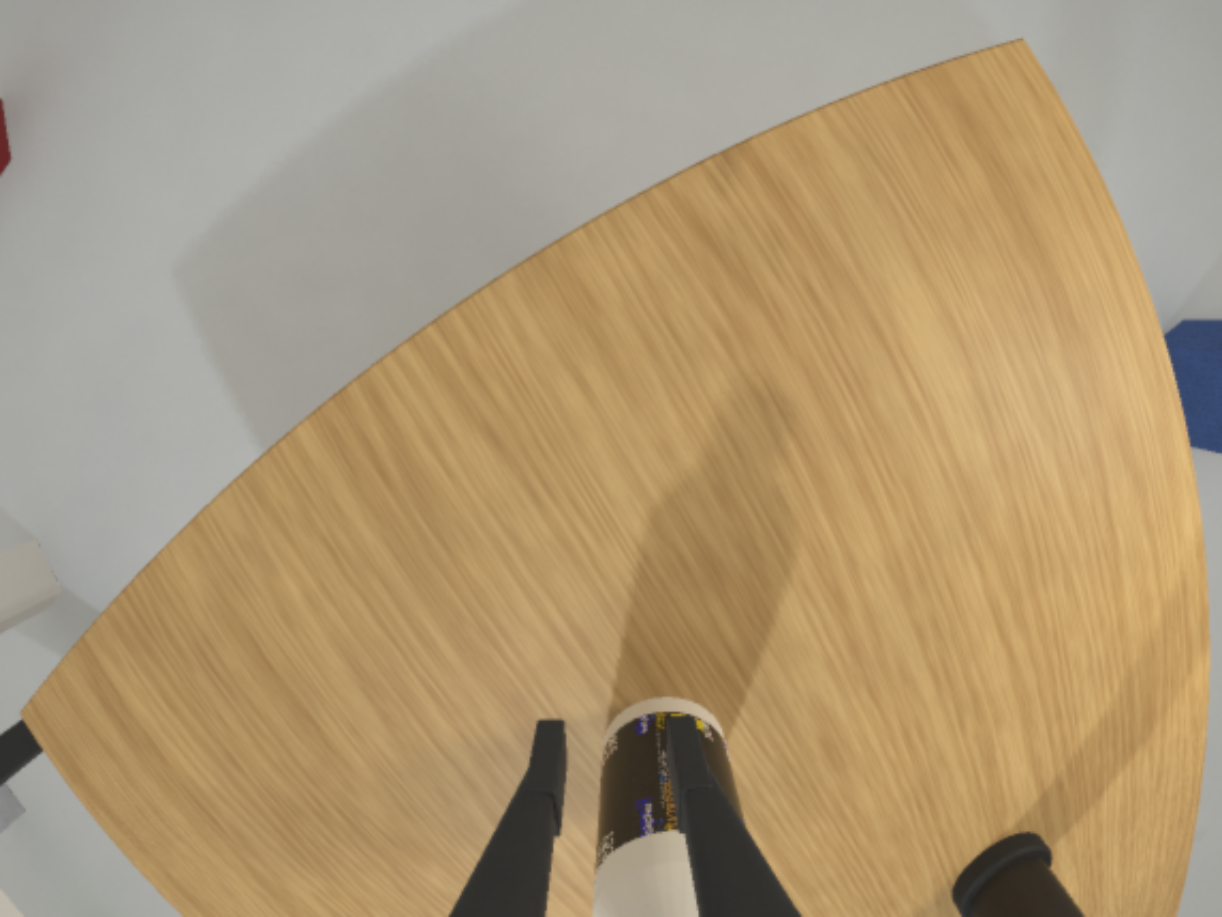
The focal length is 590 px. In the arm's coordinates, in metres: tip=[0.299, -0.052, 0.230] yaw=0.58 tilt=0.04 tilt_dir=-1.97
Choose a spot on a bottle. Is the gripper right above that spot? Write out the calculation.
Bottle: at (654, 862)
Spot straight below the gripper: (621, 552)
Offset right in the picture ≈ 0.011 m
Offset up in the picture ≈ -0.085 m
Picture right, in the arm's axes = (cos(yaw), sin(yaw)) = (cos(0.58), sin(0.58)) = (0.836, 0.548)
Picture up, in the arm's axes = (-sin(yaw), cos(yaw)) = (-0.548, 0.836)
Move = offset right · picture right + offset up · picture up = 0.011 · (0.836, 0.548) + (-0.085) · (-0.548, 0.836) = (0.056, -0.065) m
Goal = tip + move = (0.299, -0.052) + (0.056, -0.065) = (0.355, -0.117) m
Distance to move = √(0.056² + (-0.065)²) = 0.086 m
Lined up (within 0.02 m)? 0.086 ≥ 0.02, so no
